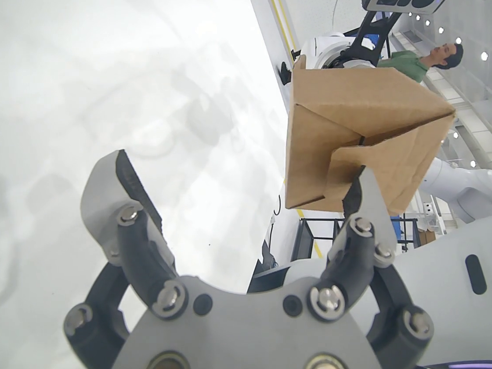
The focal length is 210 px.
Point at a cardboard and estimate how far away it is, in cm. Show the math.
Location: (350, 118)
Endpoints: (288, 131), (440, 144)
Span in pixels = √((440 - 288)² + (144 - 131)²) = 153 px
Physical span ≈ 8.4 cm
Depth = focal length · physical span / span in pixels = 210 · 8.4 / 153 = 11.5 cm
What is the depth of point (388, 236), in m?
0.083
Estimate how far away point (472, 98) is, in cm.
425.9
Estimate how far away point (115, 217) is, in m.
0.076
